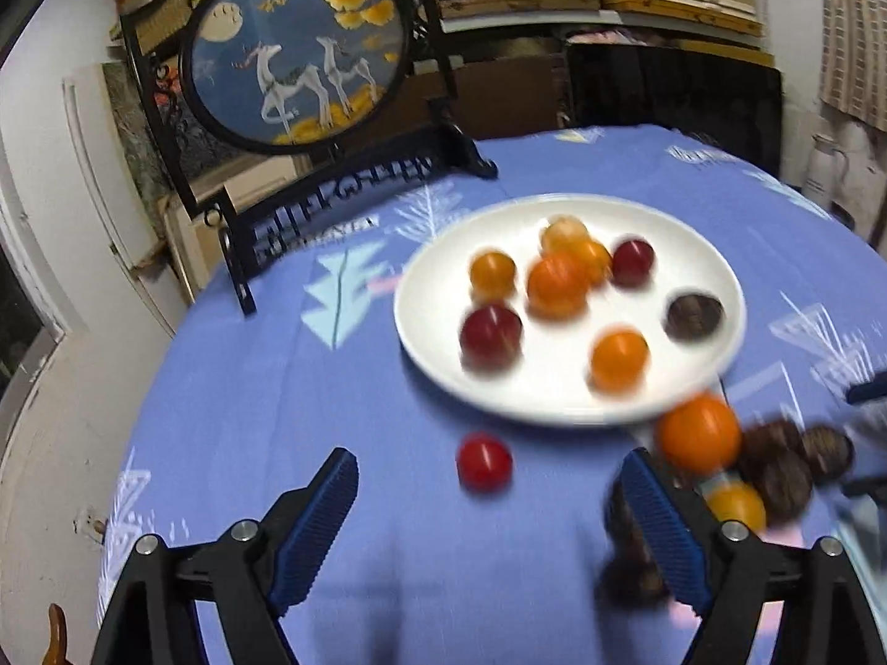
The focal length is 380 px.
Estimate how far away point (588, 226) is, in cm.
34.0
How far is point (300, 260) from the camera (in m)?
0.414
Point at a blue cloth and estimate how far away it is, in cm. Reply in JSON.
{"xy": [433, 565], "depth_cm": 16.7}
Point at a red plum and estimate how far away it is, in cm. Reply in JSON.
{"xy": [484, 461], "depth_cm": 18.2}
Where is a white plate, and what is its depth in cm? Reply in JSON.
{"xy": [427, 343], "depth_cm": 24.8}
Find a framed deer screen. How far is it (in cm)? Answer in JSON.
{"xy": [297, 52], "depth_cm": 30.0}
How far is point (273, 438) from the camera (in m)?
0.235
